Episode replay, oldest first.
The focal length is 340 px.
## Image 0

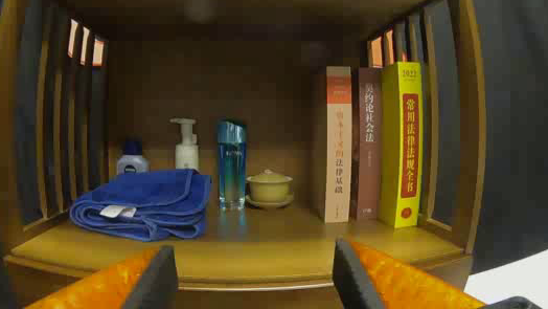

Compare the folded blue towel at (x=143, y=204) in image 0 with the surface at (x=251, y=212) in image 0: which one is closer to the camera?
The folded blue towel at (x=143, y=204) in image 0.

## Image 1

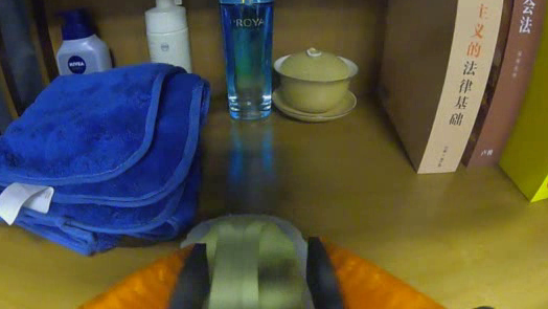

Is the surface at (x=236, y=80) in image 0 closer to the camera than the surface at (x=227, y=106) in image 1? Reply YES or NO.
NO.

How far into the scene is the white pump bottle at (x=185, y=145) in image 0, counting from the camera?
Around 63.3 cm.

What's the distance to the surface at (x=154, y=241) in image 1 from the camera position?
Around 21.6 cm.

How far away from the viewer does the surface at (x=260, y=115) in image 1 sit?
Around 36.5 cm.

